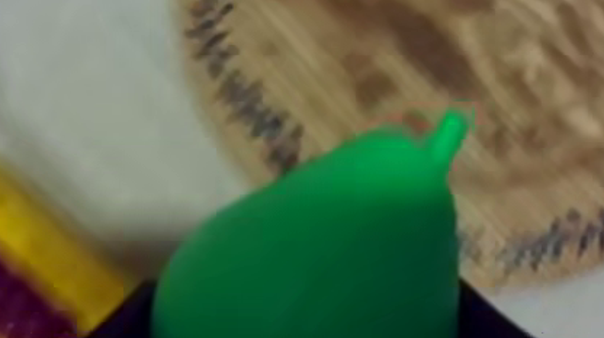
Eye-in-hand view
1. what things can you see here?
there's a green pear-shaped object with a stem, a round wooden board with dark markings, something yellow and purple at the left edge, and bits of the black gripper, all over a pale surface.
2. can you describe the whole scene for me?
a smooth green pear-shaped object with a little stem is up close at the bottom, between dark parts of the gripper. behind it is a round, brown-patterned wooden board with dark marks around its rim, lying on a pale surface. something yellow and purple pokes in at the lower left, and the picture is pretty blurry.
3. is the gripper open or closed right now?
it looks closed around the green object, with dark bits of it showing on either side.
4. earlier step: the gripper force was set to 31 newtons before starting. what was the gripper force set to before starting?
it was set to 31 newtons.
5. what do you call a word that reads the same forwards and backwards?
it's called a palindrome.
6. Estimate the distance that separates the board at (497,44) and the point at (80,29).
23.5 cm
